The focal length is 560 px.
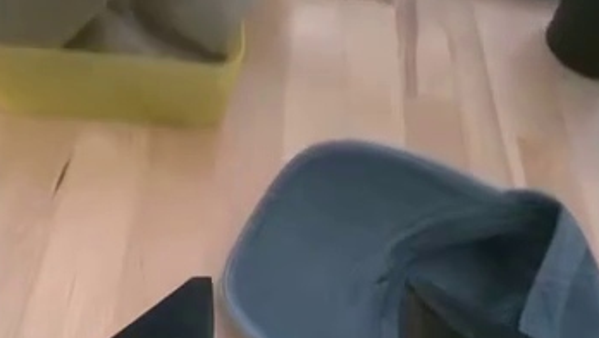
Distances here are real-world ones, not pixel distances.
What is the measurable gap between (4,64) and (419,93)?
307mm

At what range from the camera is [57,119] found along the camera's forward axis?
37.5 cm

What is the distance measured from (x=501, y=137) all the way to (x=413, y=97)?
0.075 metres

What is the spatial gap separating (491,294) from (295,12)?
281mm

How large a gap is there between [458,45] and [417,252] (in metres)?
0.232

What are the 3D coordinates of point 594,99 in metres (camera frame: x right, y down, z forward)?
(0.254, -0.059, 0.513)

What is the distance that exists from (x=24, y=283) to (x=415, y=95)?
0.322 metres

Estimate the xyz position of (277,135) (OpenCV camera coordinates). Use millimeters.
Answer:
(-17, -24, 412)

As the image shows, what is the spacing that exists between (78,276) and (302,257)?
0.446ft

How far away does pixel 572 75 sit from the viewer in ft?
1.722

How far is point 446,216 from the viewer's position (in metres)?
0.348

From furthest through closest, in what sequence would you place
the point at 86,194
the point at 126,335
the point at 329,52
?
1. the point at 329,52
2. the point at 86,194
3. the point at 126,335

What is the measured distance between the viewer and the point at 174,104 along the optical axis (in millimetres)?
377

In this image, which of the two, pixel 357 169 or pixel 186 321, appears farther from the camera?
pixel 357 169

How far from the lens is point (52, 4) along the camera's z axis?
1.090ft

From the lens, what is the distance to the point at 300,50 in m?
0.468

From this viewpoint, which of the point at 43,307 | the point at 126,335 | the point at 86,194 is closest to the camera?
the point at 126,335

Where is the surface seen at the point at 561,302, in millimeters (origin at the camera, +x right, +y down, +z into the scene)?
(151, 78, 332)

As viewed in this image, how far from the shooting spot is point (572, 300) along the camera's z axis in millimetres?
340

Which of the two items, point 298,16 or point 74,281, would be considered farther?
point 298,16

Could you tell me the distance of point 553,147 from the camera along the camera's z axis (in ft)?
1.537

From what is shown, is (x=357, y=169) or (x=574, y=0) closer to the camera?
(x=357, y=169)

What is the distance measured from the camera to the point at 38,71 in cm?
34.1
